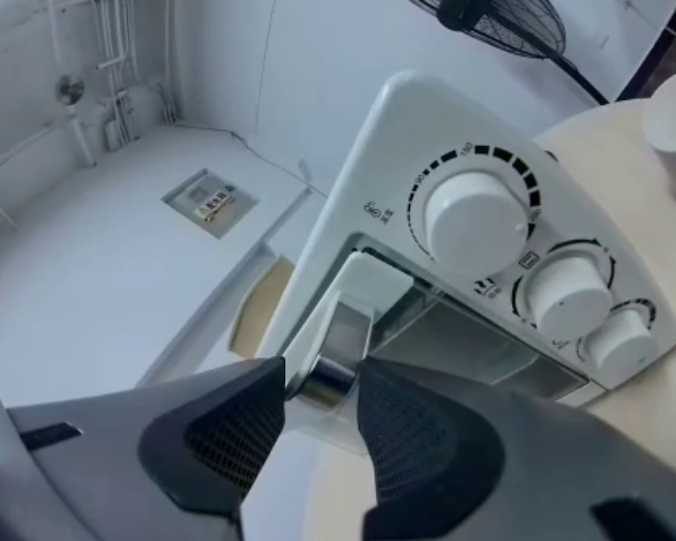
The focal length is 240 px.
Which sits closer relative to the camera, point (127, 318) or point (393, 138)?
point (393, 138)

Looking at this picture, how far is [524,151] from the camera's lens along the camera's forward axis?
0.06m

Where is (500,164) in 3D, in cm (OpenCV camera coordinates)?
(5.7, -3.6, 7.2)

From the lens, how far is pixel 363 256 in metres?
0.11

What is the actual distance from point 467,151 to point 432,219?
0.03 meters

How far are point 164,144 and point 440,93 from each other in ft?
7.96

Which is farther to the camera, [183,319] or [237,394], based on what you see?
[183,319]

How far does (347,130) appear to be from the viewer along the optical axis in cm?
147.7

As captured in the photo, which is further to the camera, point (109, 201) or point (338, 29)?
point (109, 201)

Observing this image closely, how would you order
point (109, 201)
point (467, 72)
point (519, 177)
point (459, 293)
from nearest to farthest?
point (519, 177)
point (459, 293)
point (467, 72)
point (109, 201)

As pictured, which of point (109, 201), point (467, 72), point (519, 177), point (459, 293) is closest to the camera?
point (519, 177)

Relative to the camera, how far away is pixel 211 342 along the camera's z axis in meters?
1.21

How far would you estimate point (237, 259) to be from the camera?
1.38 m

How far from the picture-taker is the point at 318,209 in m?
1.78

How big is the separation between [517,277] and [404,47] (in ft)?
4.90

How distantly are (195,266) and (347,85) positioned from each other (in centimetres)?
143.4

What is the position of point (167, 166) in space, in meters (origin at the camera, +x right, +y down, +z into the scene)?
(-1.339, -0.790, 1.554)

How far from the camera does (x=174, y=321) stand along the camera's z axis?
111.0cm

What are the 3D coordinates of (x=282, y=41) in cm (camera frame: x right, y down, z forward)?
(-34.9, -146.7, 114.5)

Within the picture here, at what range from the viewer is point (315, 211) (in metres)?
1.77

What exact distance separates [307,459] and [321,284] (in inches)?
53.16

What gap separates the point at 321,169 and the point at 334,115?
0.45 metres

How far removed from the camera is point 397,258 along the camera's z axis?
0.11 meters
